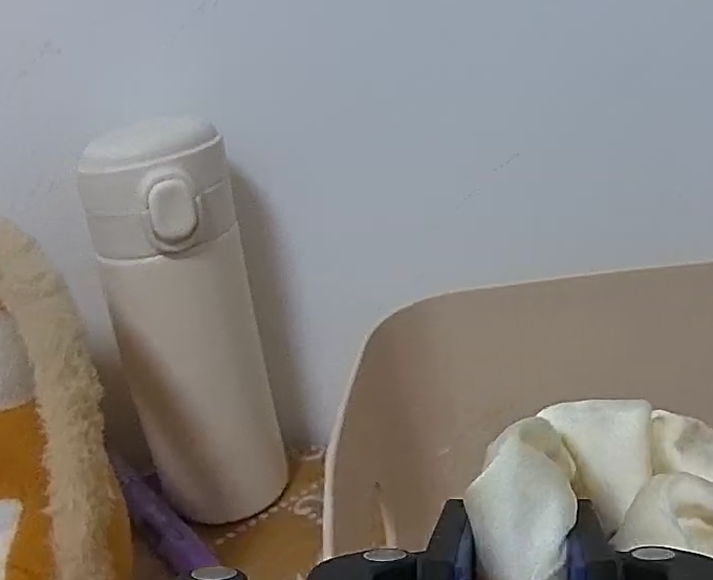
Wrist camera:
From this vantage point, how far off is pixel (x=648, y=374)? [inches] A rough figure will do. 11
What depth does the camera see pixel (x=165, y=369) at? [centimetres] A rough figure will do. 32
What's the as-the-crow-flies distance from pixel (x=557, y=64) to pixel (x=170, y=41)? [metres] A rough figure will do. 0.18
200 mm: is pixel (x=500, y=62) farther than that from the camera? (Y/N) Y
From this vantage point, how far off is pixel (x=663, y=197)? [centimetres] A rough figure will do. 36
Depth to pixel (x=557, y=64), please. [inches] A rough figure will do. 13
